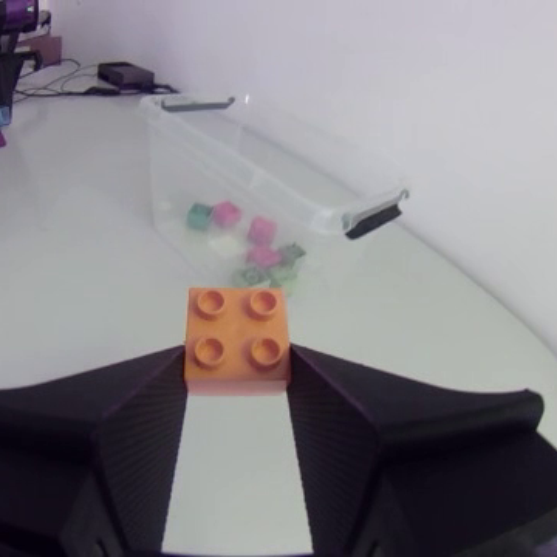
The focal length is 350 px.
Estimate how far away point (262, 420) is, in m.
0.29
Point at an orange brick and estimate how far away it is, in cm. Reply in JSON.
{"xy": [237, 345], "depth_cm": 10.2}
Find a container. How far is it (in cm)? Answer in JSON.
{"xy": [268, 211], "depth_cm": 28.0}
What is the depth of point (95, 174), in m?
0.56
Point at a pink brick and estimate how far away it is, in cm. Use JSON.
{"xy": [228, 214], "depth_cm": 32.6}
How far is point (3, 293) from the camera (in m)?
0.33
